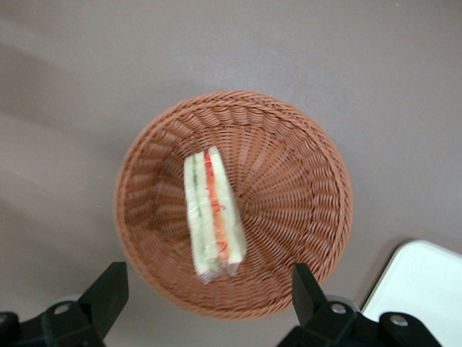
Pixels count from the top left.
1. How long is the sandwich, as best you can tell? Measure in millimeters. Answer in JSON.
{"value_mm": 146}
2. Please check if the sandwich's width goes beyond 27 mm. Answer in JSON.
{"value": true}
3. Which is the more distant of the sandwich and the basket? Answer in JSON.
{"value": "basket"}
